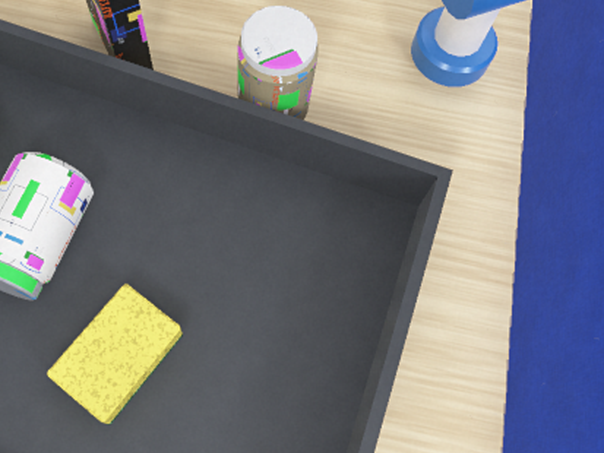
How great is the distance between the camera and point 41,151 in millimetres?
673

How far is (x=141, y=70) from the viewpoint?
631 millimetres

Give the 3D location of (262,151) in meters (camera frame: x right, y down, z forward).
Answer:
(-0.040, -0.075, 0.687)

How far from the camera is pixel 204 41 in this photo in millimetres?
734

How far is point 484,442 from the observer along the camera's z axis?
0.620 meters

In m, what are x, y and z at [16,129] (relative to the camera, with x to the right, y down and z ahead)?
(-0.287, -0.098, 0.678)

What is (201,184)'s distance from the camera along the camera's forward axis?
2.214 ft

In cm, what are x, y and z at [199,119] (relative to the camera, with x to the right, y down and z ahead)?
(-10.0, -10.5, 66.8)

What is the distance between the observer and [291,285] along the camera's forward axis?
0.648 m

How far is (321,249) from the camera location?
0.663m

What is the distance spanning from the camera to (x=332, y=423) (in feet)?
2.003

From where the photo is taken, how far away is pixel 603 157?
743mm
